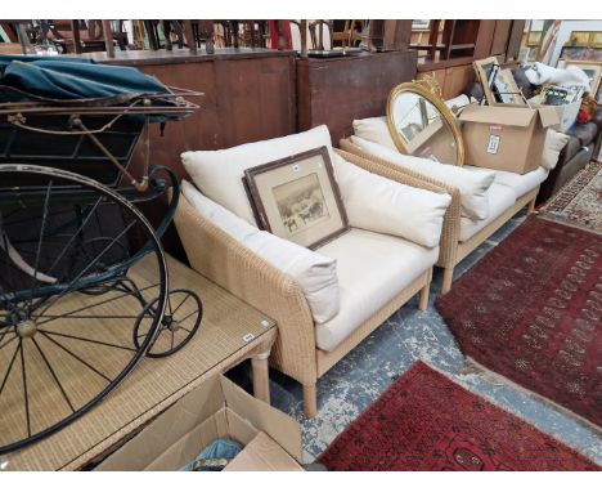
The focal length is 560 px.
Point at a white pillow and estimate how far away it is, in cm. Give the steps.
Pixel: (278, 255)
Endpoints: (182, 184), (340, 300)
Size in the image = sqrt((340 - 182)^2 + (300 - 184)^2) = 196 px
Physical size ≈ 73.8 cm
Distance from the camera = focal length * physical size / size in the image = 560 * 73.8 / 196 = 210.9 cm
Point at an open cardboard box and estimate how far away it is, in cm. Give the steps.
Pixel: (211, 425)
Endpoints: (95, 469), (299, 425)
Size in the image = sqrt((299 - 95)^2 + (469 - 425)^2) = 209 px
Physical size ≈ 72.4 cm
Distance from the camera = focal length * physical size / size in the image = 560 * 72.4 / 209 = 194.0 cm
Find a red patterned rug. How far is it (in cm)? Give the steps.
Pixel: (444, 434)
Endpoints: (349, 426), (598, 468)
Size in the image = sqrt((598 - 349)^2 + (468 - 426)^2) = 253 px
Physical size ≈ 101.5 cm
Distance from the camera = focal length * physical size / size in the image = 560 * 101.5 / 253 = 224.7 cm
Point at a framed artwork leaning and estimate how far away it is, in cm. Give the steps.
Pixel: (297, 198)
Endpoints: (251, 168), (344, 232)
Size in the image = sqrt((344 - 251)^2 + (232 - 168)^2) = 113 px
Physical size ≈ 53.0 cm
Distance from the camera = focal length * physical size / size in the image = 560 * 53.0 / 113 = 262.7 cm
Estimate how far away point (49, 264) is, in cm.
255.6
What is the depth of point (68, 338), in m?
2.12
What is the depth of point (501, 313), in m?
2.94
